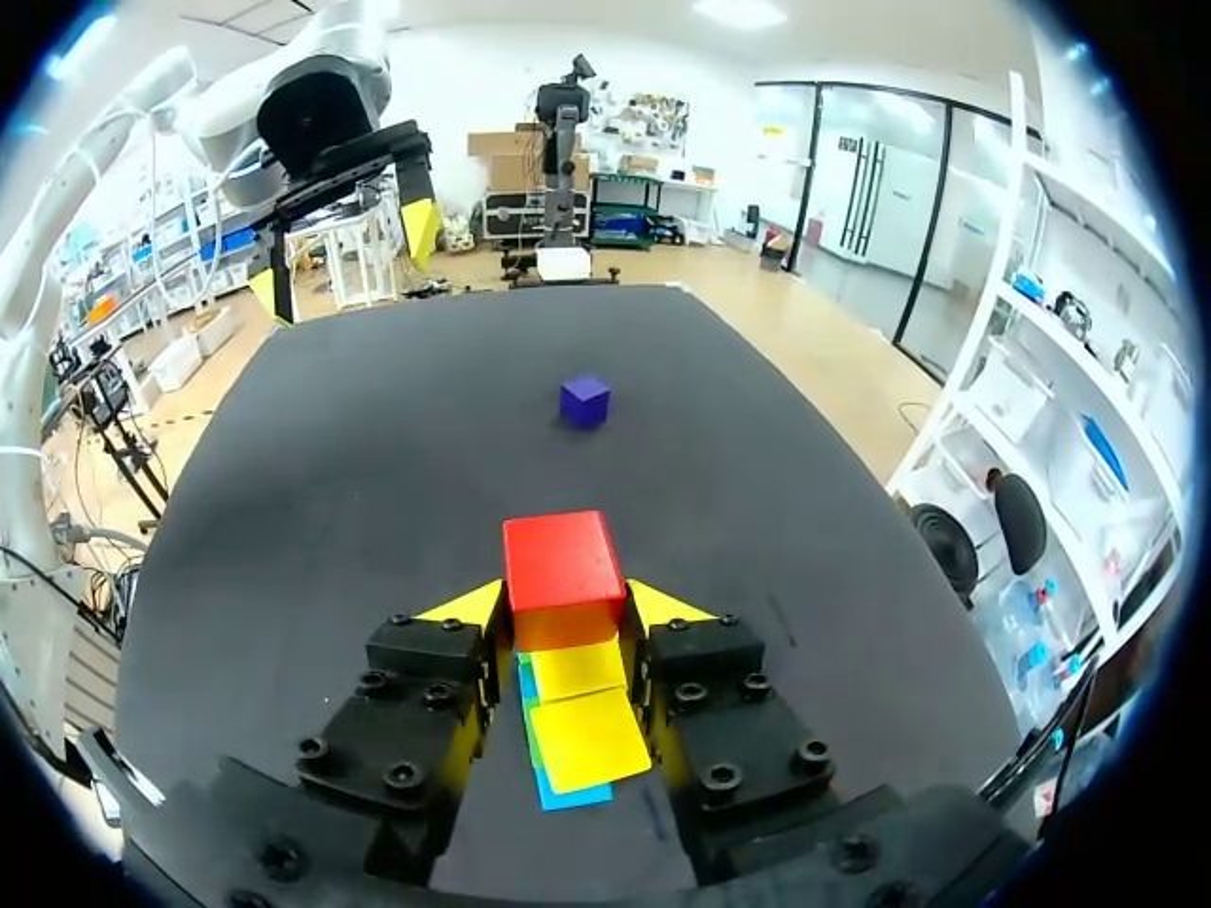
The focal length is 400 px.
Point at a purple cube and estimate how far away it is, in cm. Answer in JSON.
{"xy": [581, 396], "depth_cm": 32.2}
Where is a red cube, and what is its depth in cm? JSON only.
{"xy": [561, 562], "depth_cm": 9.9}
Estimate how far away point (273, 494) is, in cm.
25.5
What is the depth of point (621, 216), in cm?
350.5
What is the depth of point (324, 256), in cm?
288.0
